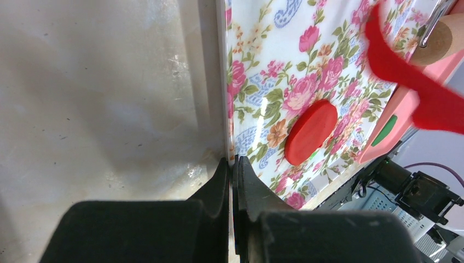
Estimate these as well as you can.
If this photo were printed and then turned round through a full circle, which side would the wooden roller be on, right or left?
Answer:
right
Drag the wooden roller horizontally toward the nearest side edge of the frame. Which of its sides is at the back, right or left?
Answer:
left
